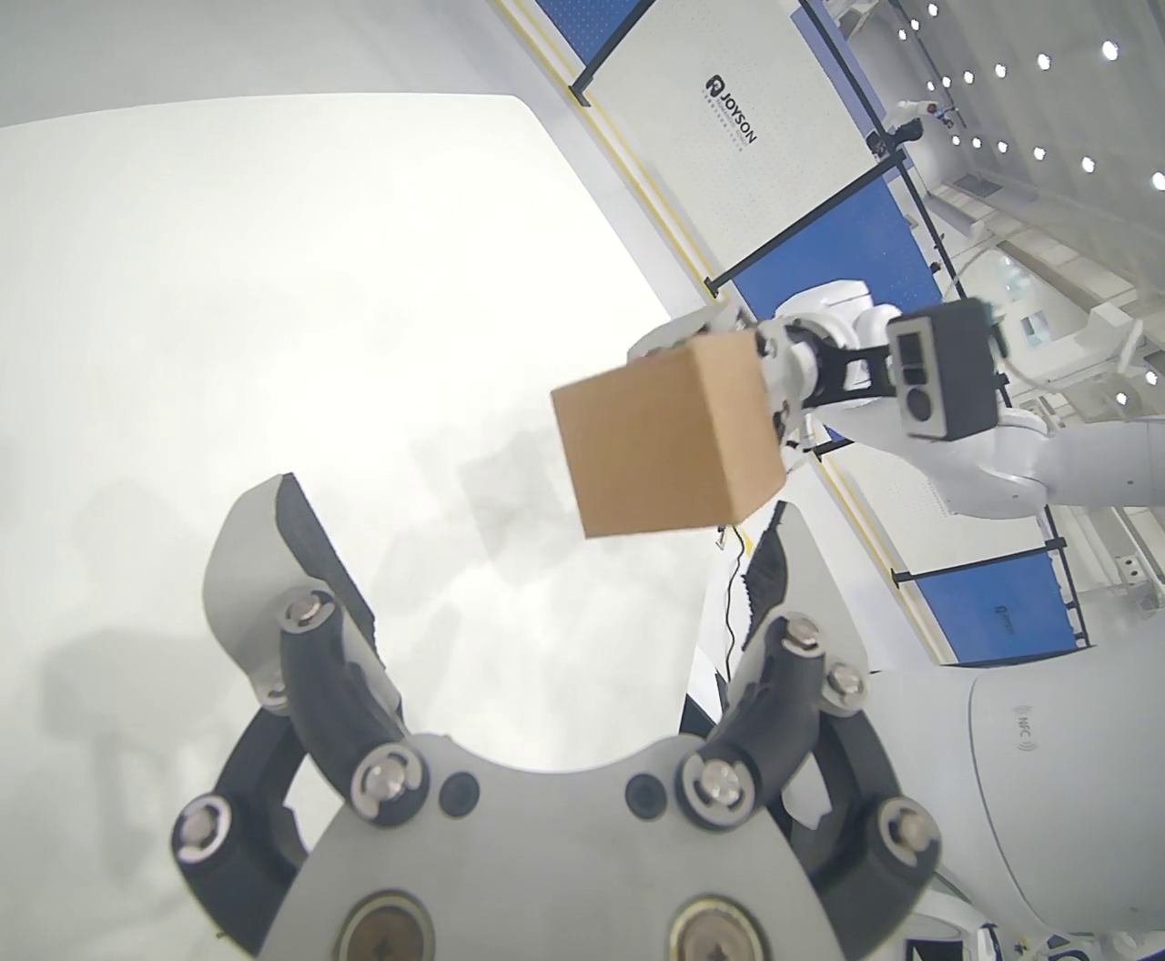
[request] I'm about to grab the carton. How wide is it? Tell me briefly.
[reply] I'd say 106 mm.
